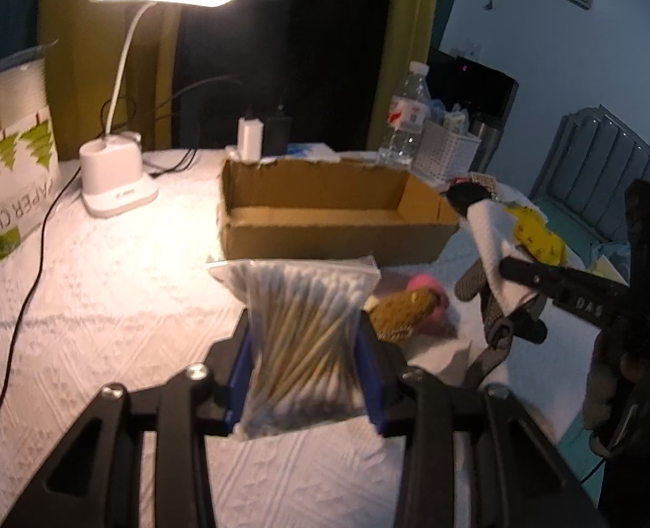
* **the surface at 167,194 z-depth:** 34.5 centimetres
* **distance between the surface at 504,303 and the surface at 360,383:** 17.3 centimetres
* **depth difference (the surface at 339,117 farther than the surface at 352,343):** 90.3 centimetres
* **dist the surface at 339,117 to the surface at 397,92:** 66.6 centimetres
* **distance to the surface at 504,303 minus distance to the surface at 132,412:** 14.5 centimetres
* **depth of the surface at 360,383:** 10.0 centimetres
* **sensor-to-surface at 397,92 distance:** 41.6 centimetres
